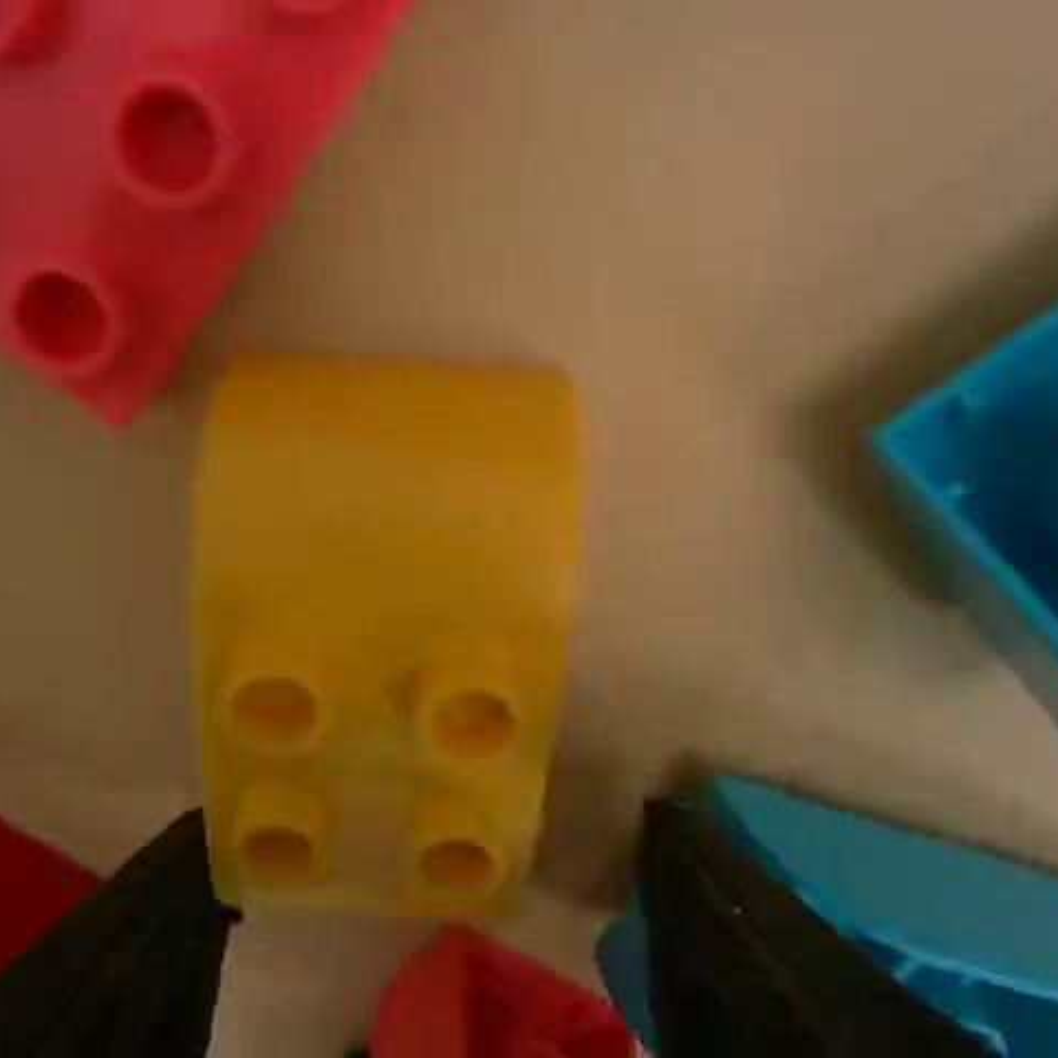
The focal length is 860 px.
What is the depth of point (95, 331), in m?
0.074
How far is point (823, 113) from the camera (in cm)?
7.3
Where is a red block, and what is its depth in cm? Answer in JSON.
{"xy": [87, 179], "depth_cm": 6.8}
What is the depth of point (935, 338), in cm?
8.1
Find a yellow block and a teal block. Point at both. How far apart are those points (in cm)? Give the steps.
Yellow block: at (382, 640), depth ≈ 7.2 cm
Teal block: at (1032, 488), depth ≈ 7.2 cm
Offset across the image ≈ 5.6 cm
Depth offset = 7.2 - 7.2 = 0.0 cm
Total distance = √(offset across the image² + depth offset²) = √(5.6² + 0.0²) = 5.6 cm
